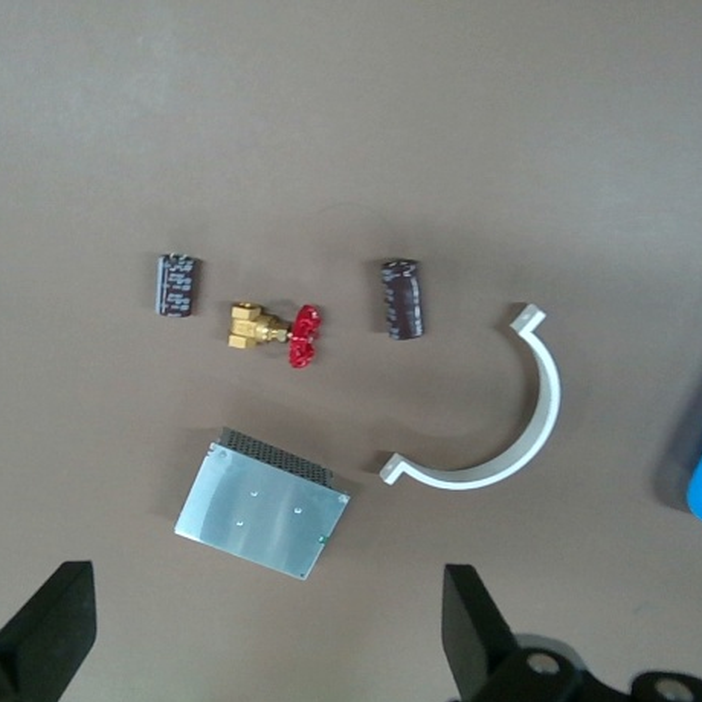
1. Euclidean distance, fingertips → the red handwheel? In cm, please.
around 32.1 cm
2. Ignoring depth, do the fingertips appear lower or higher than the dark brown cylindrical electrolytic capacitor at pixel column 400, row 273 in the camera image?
lower
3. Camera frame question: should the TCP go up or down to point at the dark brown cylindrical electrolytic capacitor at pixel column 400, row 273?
up
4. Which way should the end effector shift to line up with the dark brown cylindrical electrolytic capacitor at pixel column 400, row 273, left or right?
right
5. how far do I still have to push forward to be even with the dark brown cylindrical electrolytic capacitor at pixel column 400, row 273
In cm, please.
around 31.6 cm
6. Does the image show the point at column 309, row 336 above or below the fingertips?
above
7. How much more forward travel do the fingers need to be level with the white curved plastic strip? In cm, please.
around 36.2 cm
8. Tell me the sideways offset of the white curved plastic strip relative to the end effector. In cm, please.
18.7 cm right
